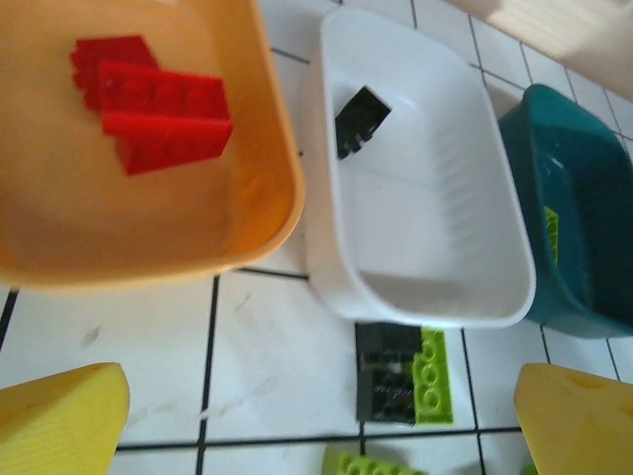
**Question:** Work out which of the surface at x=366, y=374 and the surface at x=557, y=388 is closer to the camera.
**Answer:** surface at x=557, y=388

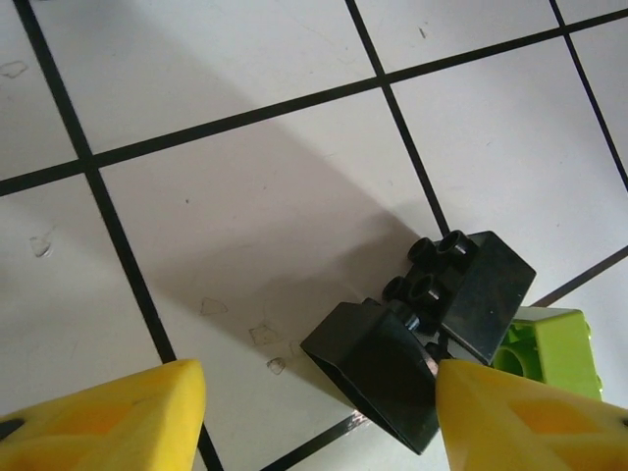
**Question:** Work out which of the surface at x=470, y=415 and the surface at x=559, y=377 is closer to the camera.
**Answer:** surface at x=470, y=415

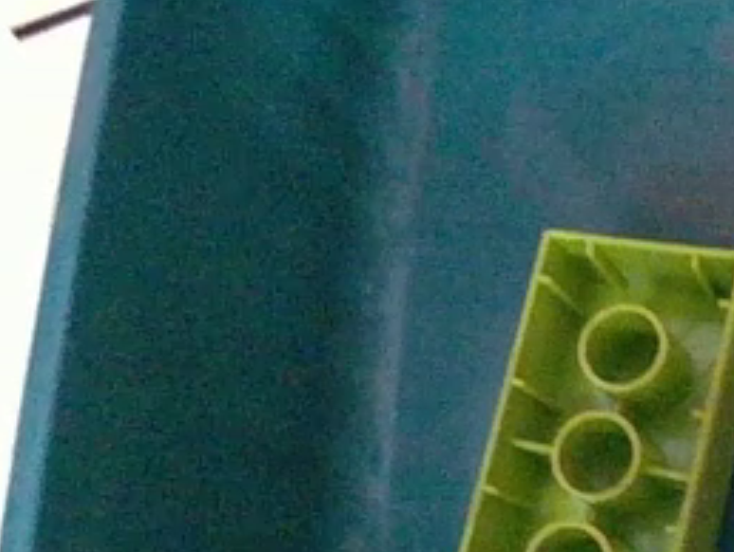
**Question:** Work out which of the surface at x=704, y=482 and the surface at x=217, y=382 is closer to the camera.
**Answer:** surface at x=704, y=482

